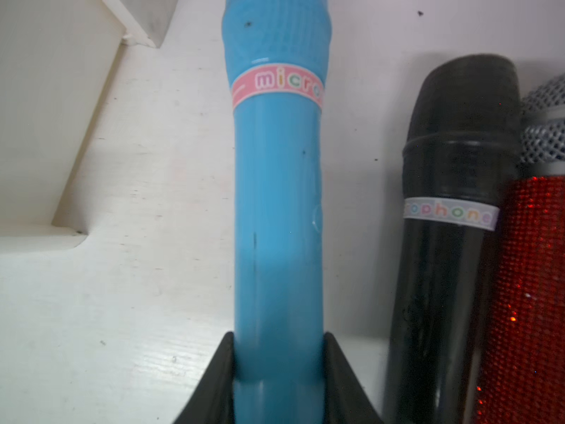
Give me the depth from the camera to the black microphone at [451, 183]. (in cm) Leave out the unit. 10.4
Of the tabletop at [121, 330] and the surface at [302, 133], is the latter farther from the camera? Nope
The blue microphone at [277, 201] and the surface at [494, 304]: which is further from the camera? surface at [494, 304]
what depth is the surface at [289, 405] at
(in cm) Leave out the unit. 7.4
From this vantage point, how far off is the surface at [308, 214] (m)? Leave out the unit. 0.085
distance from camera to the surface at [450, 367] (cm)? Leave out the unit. 10.4
